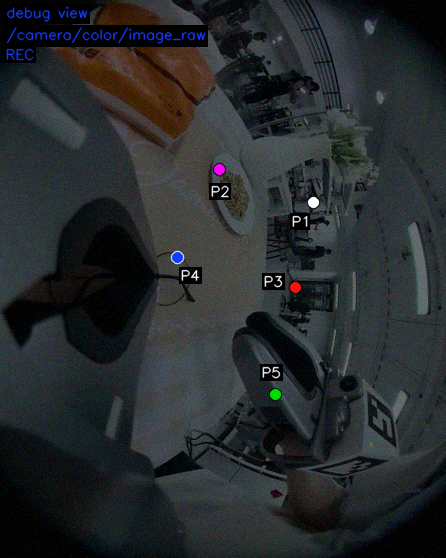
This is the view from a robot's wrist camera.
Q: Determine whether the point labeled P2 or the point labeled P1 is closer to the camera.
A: Looking at the point labeled P2 and the point labeled P1, what sits nearer the lens is the point labeled P2.
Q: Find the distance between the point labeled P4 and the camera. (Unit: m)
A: In camera coordinates, the point labeled P4 has a depth of 0.141 m.
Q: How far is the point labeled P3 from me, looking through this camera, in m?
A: From where the picture was taken, the point labeled P3 is about 4.392 m away.
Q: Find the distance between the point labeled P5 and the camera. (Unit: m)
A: The distance between the lens and the point labeled P5 is 0.073 m.
